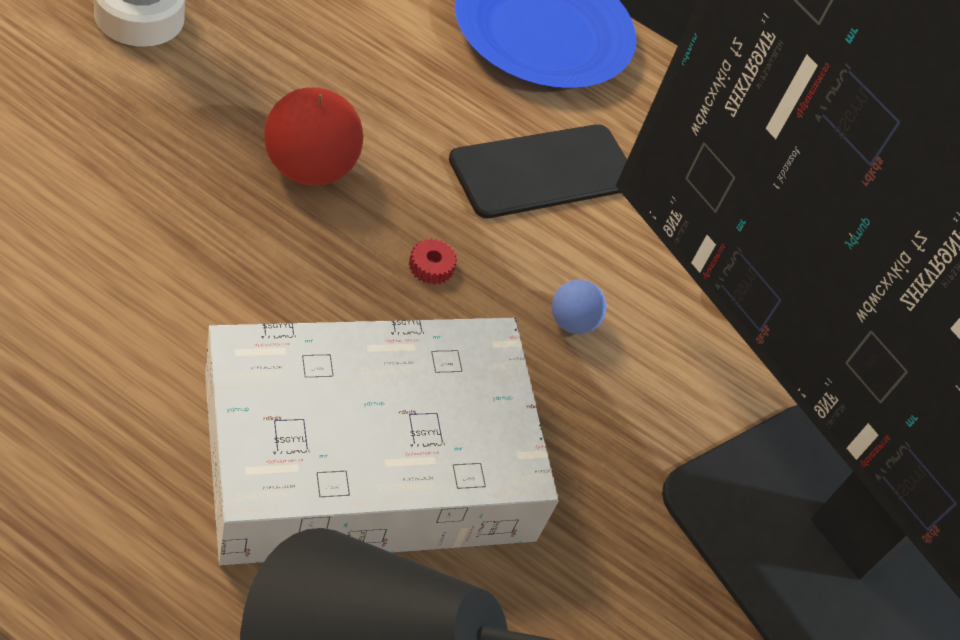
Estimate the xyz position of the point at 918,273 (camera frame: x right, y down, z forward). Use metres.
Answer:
(0.262, -0.028, 0.776)

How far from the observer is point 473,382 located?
0.902 m

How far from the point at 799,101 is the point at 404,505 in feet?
1.170

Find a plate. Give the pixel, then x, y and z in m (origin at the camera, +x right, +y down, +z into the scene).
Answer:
(551,38), at (0.067, -0.265, 1.220)

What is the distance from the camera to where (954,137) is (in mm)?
720

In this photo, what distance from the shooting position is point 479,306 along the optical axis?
1.022 metres

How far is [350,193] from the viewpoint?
1.061 metres

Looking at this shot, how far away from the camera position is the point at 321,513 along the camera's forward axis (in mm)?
819

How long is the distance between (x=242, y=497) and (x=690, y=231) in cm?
37.1

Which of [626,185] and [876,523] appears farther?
[626,185]

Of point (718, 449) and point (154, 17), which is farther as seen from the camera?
point (154, 17)

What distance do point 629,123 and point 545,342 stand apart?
0.888 feet

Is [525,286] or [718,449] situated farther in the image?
[525,286]

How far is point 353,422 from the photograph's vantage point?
0.862m

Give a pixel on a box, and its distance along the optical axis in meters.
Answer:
(375, 435), 0.860 meters

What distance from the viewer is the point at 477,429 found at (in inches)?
34.64

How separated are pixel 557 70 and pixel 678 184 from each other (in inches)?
11.83

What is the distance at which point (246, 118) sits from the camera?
108.5 centimetres

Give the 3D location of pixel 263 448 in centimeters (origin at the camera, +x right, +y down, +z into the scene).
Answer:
(-14.0, 8.3, 83.7)
